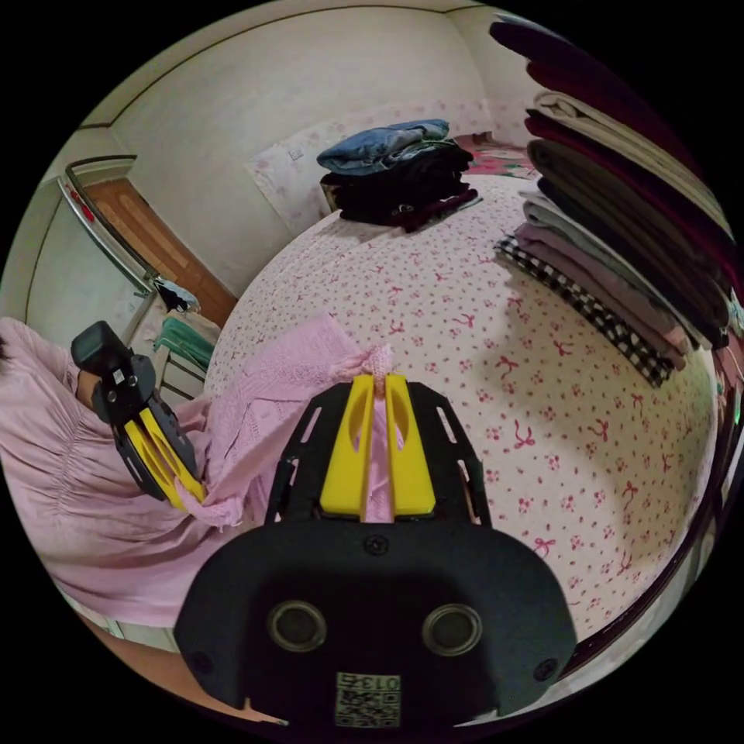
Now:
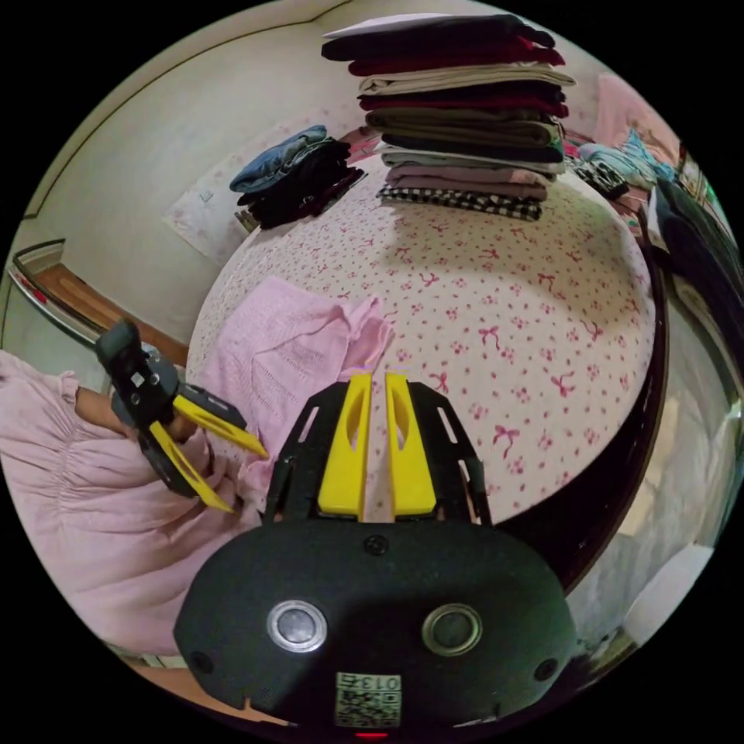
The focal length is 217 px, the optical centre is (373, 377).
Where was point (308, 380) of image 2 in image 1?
hidden
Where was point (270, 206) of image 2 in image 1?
[357, 196]
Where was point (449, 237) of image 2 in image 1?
[569, 372]
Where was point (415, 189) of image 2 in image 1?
[547, 266]
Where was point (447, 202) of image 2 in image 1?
[579, 306]
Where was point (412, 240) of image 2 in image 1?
[524, 352]
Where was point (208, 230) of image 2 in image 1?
[288, 189]
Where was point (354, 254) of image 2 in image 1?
[444, 331]
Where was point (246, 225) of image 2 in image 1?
[328, 197]
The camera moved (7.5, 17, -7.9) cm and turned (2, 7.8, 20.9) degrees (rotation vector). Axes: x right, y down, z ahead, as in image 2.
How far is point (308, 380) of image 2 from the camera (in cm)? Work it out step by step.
In image 1: hidden, so can't triangulate
Estimated depth ≈ 31.4 cm
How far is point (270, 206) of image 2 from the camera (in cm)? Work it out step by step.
In image 1: (357, 196)
Lens distortion: too large to triangulate
Estimated depth ≈ 61.0 cm
